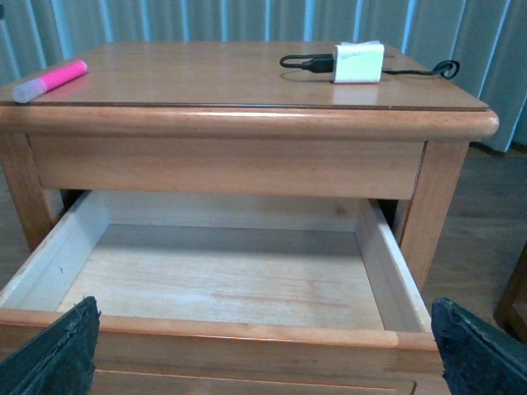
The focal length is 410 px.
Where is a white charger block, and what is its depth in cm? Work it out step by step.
Position in the image: (359, 61)
Opposite edges: (335, 62), (382, 62)
Size in pixels = 382 - 335 = 47 px
Actual size ~ 4.7 cm
Distance = focal length * actual size / size in pixels = 410 * 4.7 / 47 = 41.0 cm
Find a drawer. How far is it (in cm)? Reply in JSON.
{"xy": [268, 308], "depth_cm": 40.8}
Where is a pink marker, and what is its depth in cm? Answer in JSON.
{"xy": [25, 92], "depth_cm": 38.3}
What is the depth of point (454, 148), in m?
0.36
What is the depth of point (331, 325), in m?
0.39
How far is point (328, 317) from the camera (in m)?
0.40
